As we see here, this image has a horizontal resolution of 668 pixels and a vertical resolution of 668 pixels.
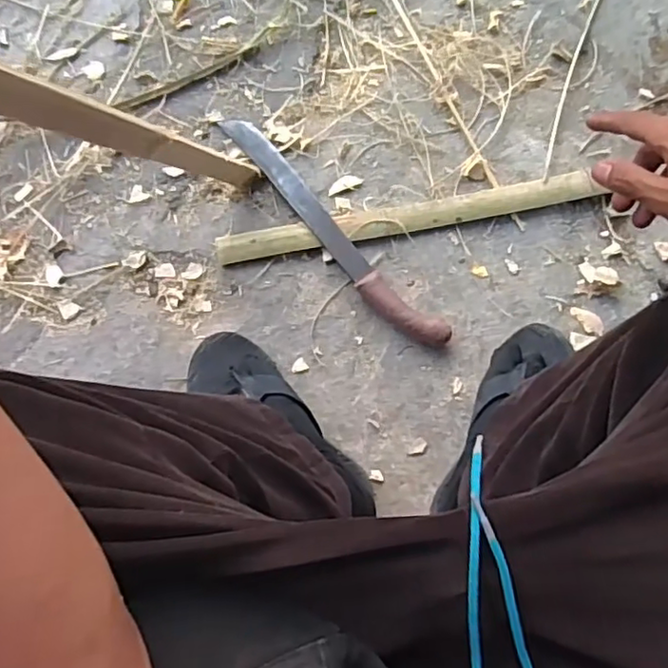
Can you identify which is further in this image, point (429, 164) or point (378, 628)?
point (429, 164)

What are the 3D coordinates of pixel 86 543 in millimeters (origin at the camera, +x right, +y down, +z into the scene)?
(-117, 98, 300)

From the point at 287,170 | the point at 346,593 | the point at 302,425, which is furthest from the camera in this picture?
the point at 287,170

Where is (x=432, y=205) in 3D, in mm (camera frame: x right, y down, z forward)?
(134, -175, 798)

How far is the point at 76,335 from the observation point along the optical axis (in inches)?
30.80

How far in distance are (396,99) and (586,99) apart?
0.911 feet

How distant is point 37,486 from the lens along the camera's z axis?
11.16 inches

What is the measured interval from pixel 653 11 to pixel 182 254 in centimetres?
78.5

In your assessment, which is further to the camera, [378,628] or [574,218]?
[574,218]

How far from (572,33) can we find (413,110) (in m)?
0.27

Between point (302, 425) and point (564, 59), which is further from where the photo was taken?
point (564, 59)

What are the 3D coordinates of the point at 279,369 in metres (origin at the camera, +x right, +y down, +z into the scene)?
(-0.069, 0.042, 0.779)

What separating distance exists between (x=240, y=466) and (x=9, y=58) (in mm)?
707

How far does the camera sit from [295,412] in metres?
0.72

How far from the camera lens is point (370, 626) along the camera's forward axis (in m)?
0.39

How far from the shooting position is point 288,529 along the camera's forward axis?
0.36 m

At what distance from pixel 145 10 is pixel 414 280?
556 millimetres

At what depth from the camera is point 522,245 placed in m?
0.81

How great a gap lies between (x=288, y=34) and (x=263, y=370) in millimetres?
482

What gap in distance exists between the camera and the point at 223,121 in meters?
0.81

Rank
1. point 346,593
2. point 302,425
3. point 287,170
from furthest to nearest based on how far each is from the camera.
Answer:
point 287,170 → point 302,425 → point 346,593

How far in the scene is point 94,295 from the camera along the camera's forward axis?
0.79 m

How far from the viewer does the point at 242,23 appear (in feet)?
2.73
